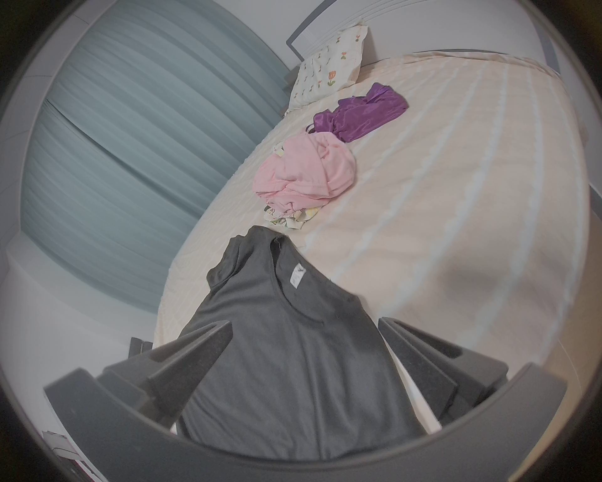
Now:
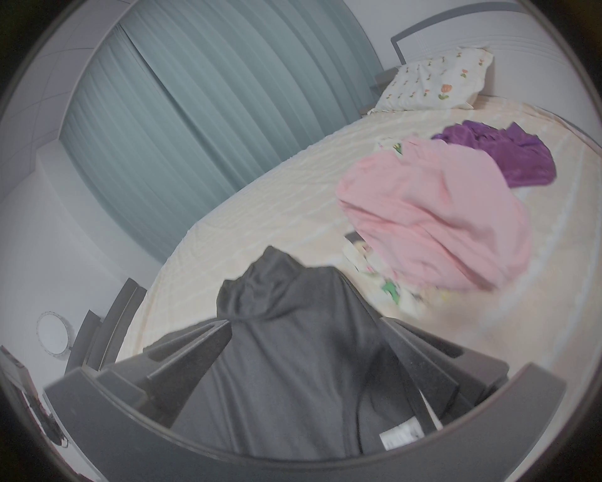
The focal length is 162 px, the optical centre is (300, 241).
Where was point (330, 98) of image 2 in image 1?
[251, 111]
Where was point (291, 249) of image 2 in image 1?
[244, 234]
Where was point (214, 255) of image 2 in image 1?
[198, 268]
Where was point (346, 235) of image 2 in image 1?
[264, 209]
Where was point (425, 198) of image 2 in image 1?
[280, 174]
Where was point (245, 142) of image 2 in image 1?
[191, 174]
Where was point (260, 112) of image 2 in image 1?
[195, 144]
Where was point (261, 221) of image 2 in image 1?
[223, 229]
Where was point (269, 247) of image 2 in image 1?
[231, 238]
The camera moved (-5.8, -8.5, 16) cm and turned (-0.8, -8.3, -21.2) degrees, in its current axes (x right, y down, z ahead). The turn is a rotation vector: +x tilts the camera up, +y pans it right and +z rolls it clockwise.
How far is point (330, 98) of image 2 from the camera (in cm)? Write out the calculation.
Same point in image 1: (251, 111)
Lens distortion: too large to triangulate
Estimated depth ≈ 99.6 cm
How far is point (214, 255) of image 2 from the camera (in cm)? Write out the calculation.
Same point in image 1: (198, 268)
Lens distortion: too large to triangulate
Estimated depth ≈ 48.3 cm
